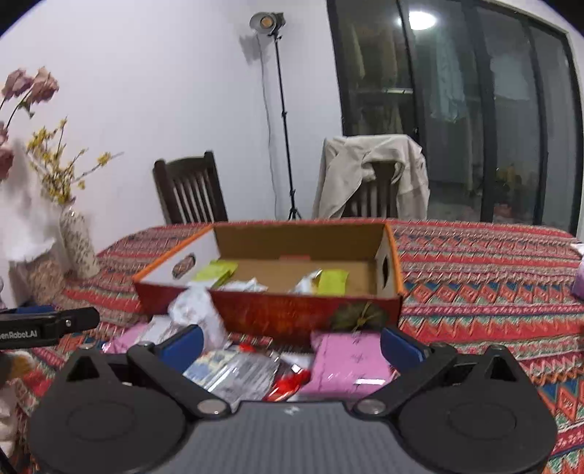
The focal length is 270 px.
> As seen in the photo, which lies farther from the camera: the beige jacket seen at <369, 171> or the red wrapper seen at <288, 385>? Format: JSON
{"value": "beige jacket"}
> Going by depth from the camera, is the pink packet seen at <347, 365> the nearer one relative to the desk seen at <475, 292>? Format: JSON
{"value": true}
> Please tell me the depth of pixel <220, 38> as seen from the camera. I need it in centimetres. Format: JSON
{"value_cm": 114.2}
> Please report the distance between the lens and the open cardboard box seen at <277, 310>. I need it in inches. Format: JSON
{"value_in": 10.4}
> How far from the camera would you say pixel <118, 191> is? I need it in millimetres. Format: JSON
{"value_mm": 720}
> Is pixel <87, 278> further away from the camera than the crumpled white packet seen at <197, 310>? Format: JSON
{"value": true}
